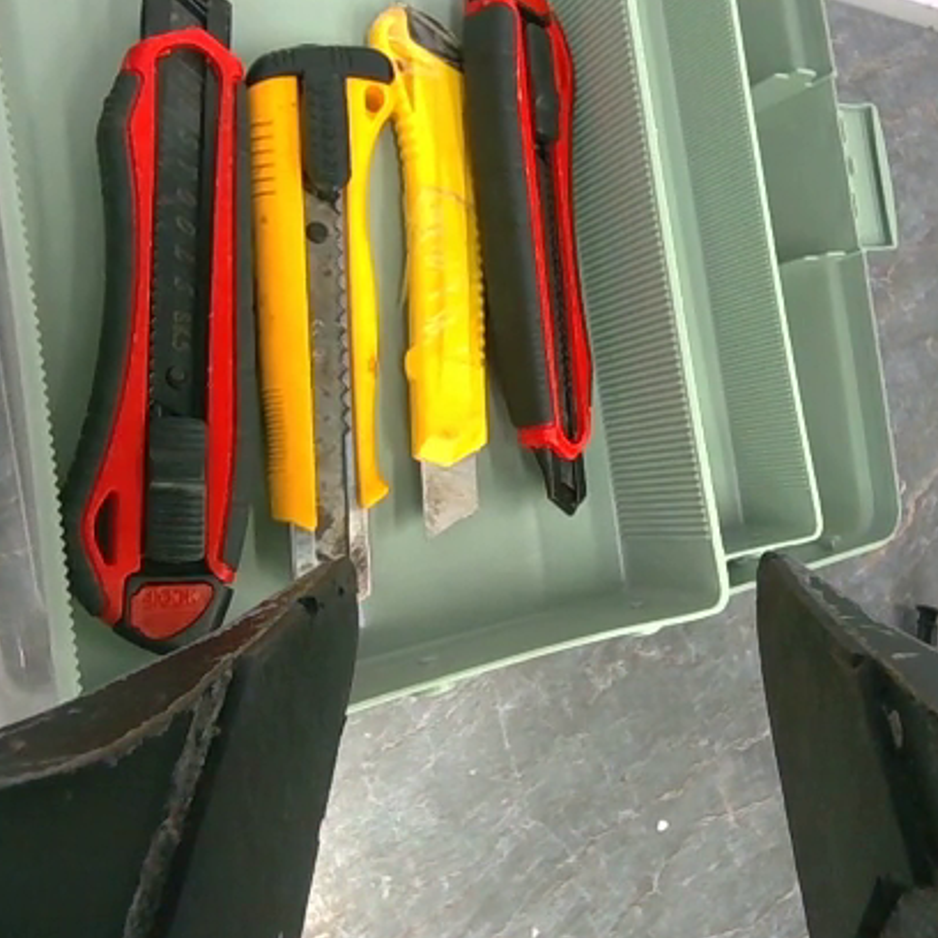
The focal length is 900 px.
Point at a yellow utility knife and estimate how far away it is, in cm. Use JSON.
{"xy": [444, 267], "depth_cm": 24.5}
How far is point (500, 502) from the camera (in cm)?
26.5
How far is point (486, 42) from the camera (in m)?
0.249
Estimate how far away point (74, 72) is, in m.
0.209
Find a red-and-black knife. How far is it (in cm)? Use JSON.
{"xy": [157, 479], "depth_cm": 19.7}
